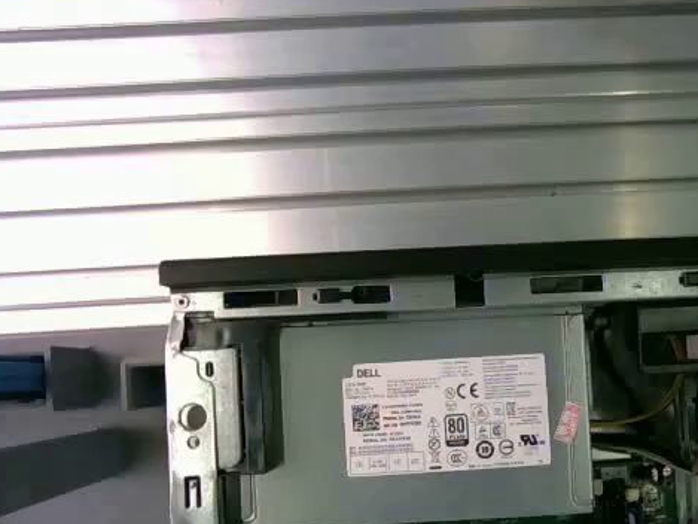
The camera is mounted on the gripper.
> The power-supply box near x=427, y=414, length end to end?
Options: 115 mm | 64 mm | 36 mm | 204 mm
115 mm
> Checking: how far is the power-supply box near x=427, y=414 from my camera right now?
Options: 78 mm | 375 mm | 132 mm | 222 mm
222 mm
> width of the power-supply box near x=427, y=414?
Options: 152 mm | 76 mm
76 mm
